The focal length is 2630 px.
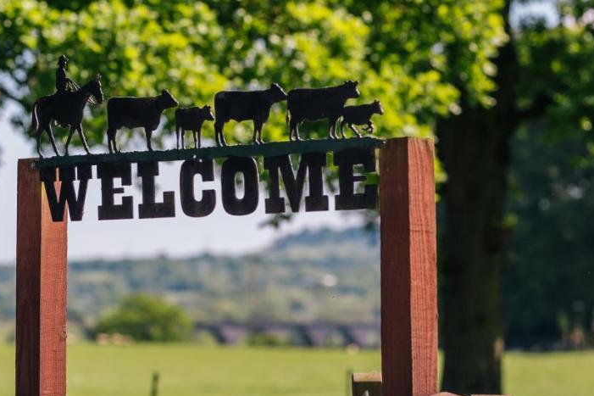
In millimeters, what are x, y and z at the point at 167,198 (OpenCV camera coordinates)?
(-513, 0, 10403)

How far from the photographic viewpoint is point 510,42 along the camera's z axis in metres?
39.3

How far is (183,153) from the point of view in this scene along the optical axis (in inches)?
402

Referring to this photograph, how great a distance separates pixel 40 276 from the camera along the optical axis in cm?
1062

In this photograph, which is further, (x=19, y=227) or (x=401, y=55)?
(x=401, y=55)

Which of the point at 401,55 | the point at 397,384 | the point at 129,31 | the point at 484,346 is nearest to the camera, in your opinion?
the point at 397,384

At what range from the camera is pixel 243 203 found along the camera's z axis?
9983 millimetres

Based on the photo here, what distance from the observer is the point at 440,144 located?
133ft

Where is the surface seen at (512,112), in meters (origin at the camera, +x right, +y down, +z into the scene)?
(3.31, -1.32, 40.59)

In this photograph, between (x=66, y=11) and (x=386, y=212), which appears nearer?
(x=386, y=212)

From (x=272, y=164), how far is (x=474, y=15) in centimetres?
2137

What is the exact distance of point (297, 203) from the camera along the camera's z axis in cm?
979

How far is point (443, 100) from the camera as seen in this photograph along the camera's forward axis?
31.0m

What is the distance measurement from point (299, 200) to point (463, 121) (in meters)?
30.2

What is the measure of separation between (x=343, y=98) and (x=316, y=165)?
339mm

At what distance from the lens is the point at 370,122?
9916 mm

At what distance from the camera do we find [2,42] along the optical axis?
84.1 feet

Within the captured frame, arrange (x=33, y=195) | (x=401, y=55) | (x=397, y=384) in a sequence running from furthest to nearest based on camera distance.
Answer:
(x=401, y=55) → (x=33, y=195) → (x=397, y=384)

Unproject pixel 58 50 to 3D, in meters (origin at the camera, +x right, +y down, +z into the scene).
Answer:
(-2.28, -1.41, 25.12)

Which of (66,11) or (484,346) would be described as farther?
(484,346)

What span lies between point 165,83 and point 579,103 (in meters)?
10.3

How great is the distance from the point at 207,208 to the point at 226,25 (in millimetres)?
19285

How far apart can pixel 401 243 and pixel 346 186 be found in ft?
1.38
